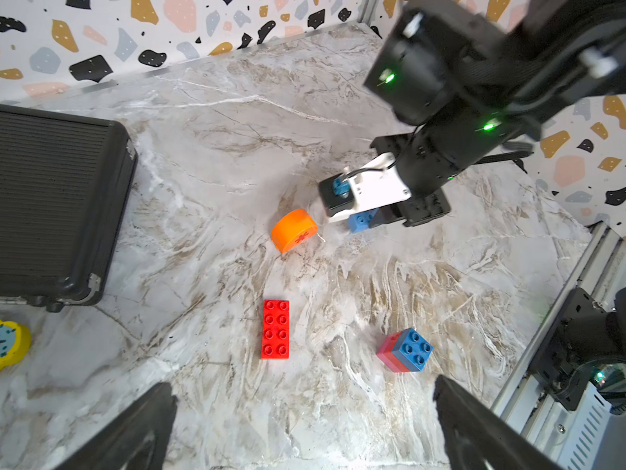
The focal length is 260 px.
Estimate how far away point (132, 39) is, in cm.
44.6
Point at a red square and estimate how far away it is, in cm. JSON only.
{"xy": [276, 320], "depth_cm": 31.8}
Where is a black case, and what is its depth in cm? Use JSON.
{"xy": [33, 173], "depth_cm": 28.1}
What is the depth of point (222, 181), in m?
0.404
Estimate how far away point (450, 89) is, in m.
0.198
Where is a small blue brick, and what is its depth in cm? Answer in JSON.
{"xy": [412, 349], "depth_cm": 29.3}
